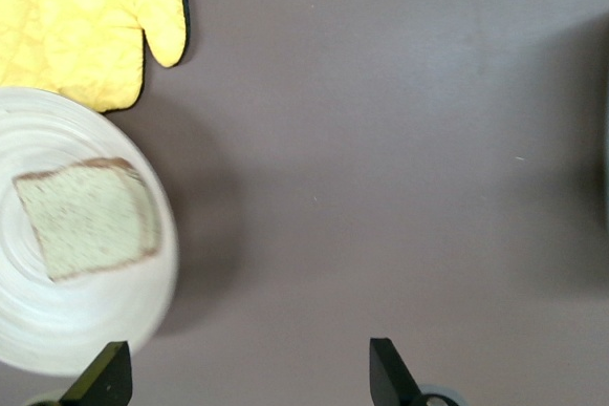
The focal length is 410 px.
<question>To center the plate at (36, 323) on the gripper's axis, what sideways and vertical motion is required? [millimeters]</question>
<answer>275 millimeters to the left; 126 millimeters down</answer>
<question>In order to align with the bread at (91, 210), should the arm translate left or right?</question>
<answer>left</answer>
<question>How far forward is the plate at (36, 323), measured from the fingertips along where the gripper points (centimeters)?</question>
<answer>30.8 centimeters</answer>
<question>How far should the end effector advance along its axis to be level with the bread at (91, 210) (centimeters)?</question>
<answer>28.1 centimeters</answer>
